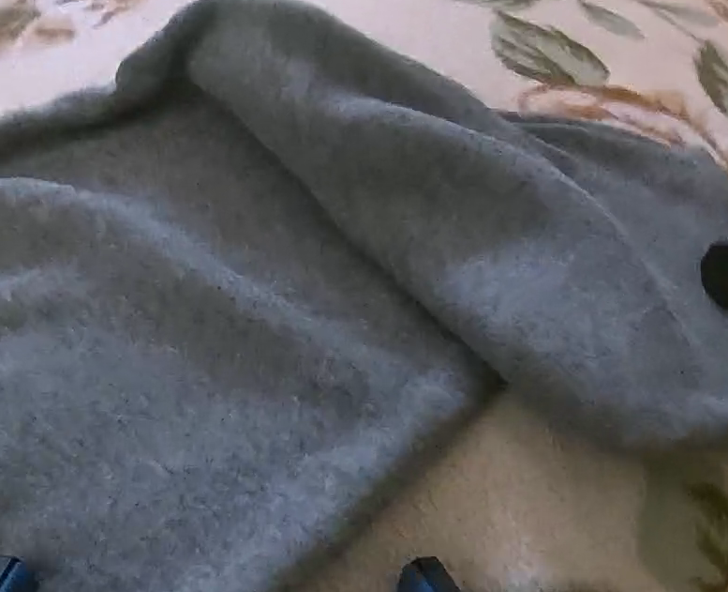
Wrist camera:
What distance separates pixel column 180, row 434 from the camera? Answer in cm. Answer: 11.1 cm
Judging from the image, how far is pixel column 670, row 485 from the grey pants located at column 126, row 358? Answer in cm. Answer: 13.1 cm
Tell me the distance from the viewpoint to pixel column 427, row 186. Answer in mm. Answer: 130 mm
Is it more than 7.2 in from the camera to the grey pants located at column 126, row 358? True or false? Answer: false
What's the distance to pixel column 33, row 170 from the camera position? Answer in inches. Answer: 5.8 in
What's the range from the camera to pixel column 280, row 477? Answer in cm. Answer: 10.9 cm
